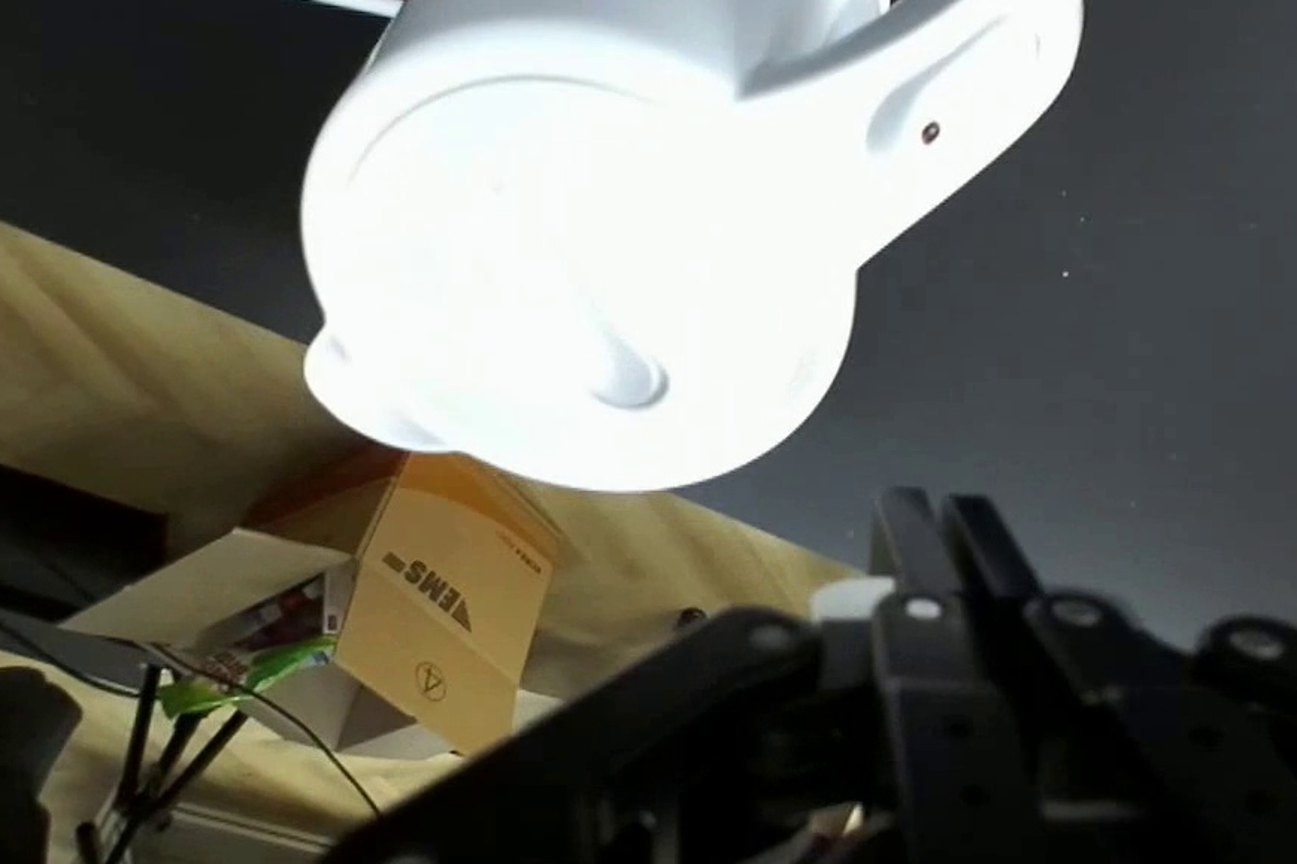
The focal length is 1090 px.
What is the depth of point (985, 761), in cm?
9.4
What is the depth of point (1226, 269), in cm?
41.8
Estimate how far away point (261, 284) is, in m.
0.479
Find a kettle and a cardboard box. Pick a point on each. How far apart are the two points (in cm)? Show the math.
Kettle: pixel (570, 275), depth ≈ 23.2 cm
Cardboard box: pixel (452, 588), depth ≈ 152.1 cm
Offset in the image plane ≈ 43.3 cm
Depth offset = 152.1 - 23.2 = 128.9 cm
Total distance = √(offset in the image plane² + depth offset²) = √(43.3² + 128.9²) = 136.0 cm
